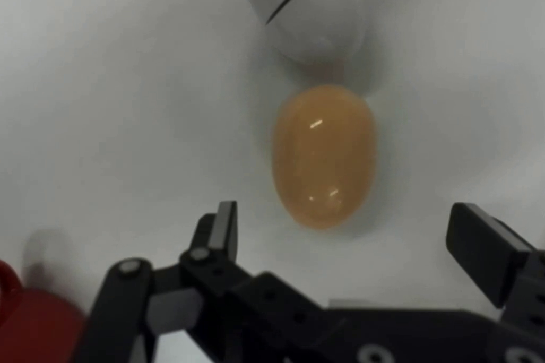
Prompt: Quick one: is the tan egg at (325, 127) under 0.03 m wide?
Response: no

